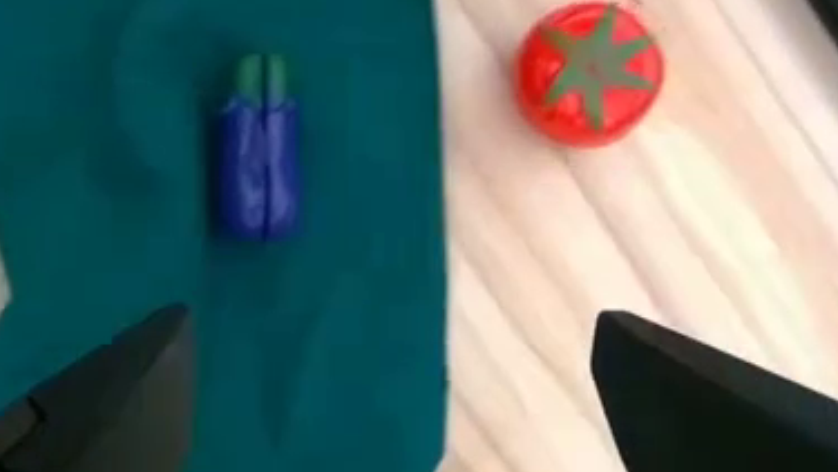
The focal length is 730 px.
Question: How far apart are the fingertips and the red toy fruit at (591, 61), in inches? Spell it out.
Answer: eight inches

